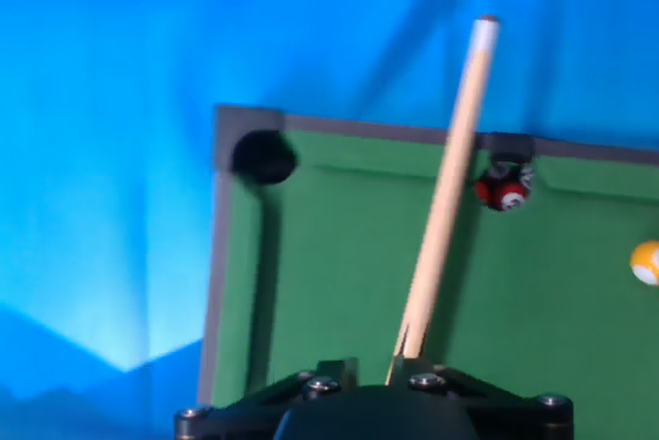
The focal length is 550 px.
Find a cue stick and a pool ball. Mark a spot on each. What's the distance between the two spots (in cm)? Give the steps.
Cue stick: pixel (455, 163), depth ≈ 30.9 cm
Pool ball: pixel (653, 258), depth ≈ 34.2 cm
Difference across the image ≈ 13.8 cm
Depth difference = 34.2 - 30.9 = 3.3 cm
Total distance = sqrt(difference across the image^2 + depth difference^2) = sqrt(13.8^2 + 3.3^2) = 14.2 cm
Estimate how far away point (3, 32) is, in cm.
39.1
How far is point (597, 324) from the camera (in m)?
0.356
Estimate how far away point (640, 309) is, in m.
0.354
